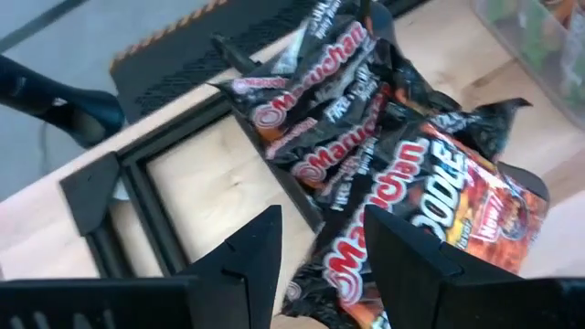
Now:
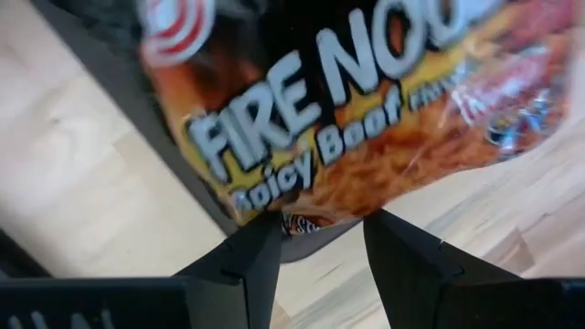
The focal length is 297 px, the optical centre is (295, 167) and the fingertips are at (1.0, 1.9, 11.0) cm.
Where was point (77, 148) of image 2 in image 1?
[243, 203]
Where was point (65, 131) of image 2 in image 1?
[239, 190]
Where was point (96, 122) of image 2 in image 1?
[258, 186]
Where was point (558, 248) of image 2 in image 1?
out of view
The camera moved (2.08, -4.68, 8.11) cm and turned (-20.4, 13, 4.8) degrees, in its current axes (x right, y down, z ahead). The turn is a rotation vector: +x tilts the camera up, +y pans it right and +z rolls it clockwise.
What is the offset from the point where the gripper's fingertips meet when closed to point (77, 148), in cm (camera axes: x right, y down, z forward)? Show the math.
Match in image 1: (243, 203)
Lens distortion: small
Corrected for the turn = (243, 203) rotated by (20.4, -13, -4.8) degrees = (166, 102)
Disparity in x = 166 - 77 = 89 px
Pixels from centre = 166 - 295 = -129 px
Depth = (focal length * move right - pixels from centre * move ahead) / disparity = (297 * 2.08 - (-129) * 8.11) / 89 = (617.76 - (-1046.19)) / 89 = 1663.95 / 89 = 18.7 cm
Right of the camera ≈ -13.9 cm
Down from the camera ≈ -1.2 cm
From the fingertips = (right, down, depth) - fingertips = (-13.9, -1.2, 18.7) - (1.0, 1.9, 11.0) = (-14.9, -3.1, 7.7) cm
Between the fingers? no
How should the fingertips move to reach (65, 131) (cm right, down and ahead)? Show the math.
Match in image 1: (239, 190)
Lens distortion: small
Corrected for the turn = (239, 190) rotated by (20.4, -13, -4.8) degrees = (158, 88)
Disparity in x = 158 - 65 = 93 px
Pixels from centre = 158 - 295 = -137 px
Depth = (focal length * move right - pixels from centre * move ahead) / disparity = (297 * 2.08 - (-137) * 8.11) / 93 = (617.76 - (-1111.07)) / 93 = 1728.83 / 93 = 18.6 cm
Right of the camera ≈ -14.6 cm
Down from the camera ≈ -2.3 cm
From the fingertips = (right, down, depth) - fingertips = (-14.6, -2.3, 18.6) - (1.0, 1.9, 11.0) = (-15.6, -4.2, 7.6) cm
Between the fingers? no
